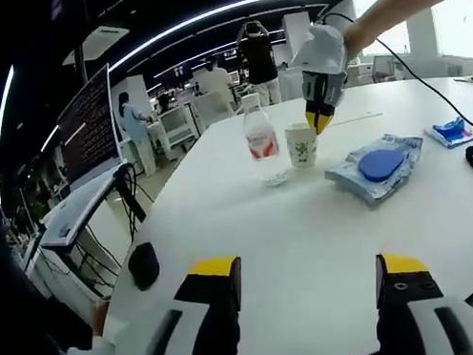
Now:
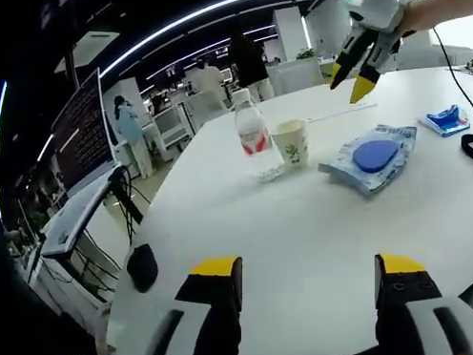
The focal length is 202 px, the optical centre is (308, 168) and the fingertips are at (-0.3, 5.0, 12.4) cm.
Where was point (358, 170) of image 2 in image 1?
[363, 178]
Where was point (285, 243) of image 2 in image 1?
[289, 248]
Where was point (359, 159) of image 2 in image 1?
[364, 168]
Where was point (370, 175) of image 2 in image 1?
[375, 184]
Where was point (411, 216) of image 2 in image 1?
[414, 225]
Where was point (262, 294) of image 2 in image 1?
[264, 296]
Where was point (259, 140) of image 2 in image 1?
[267, 145]
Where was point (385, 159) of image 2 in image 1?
[391, 169]
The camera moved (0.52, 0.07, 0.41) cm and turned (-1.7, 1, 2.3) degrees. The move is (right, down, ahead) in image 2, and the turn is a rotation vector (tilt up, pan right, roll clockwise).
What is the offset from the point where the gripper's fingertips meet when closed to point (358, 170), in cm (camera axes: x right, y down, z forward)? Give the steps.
Match in image 1: (363, 178)
Lens distortion: small
With the camera's turn undone = (363, 178) rotated by (1.7, -1, -2.3) degrees = (359, 170)
Parallax in x = 359 - 358 = 1 px, too small to triangulate
Estimated depth ≈ 33.6 cm
Right of the camera = (x - centre x) · depth / focal length = (358 - 308) · 33.6 / 202 = 8.3 cm
Down from the camera = (y - centre y) · depth / focal length = (170 - 168) · 33.6 / 202 = 0.3 cm
Offset = (right, down, depth) - fingertips = (8.3, 0.3, 33.6) - (-0.3, 5.0, 12.4) = (8.6, -4.7, 21.2) cm
Would closing now pinch that exact spot? no
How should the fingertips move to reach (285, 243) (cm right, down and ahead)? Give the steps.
Match in image 1: (289, 248)
Lens distortion: small
With the camera's turn undone = (289, 248) rotated by (1.7, -1, -2.3) degrees = (289, 242)
Parallax in x = 289 - 285 = 4 px, too small to triangulate
Estimated depth ≈ 25.1 cm
Right of the camera ≈ -3.0 cm
Down from the camera ≈ 9.8 cm
Offset = (right, down, depth) - fingertips = (-3.0, 9.8, 25.1) - (-0.3, 5.0, 12.4) = (-2.7, 4.8, 12.7) cm
Would closing now pinch that exact spot? no
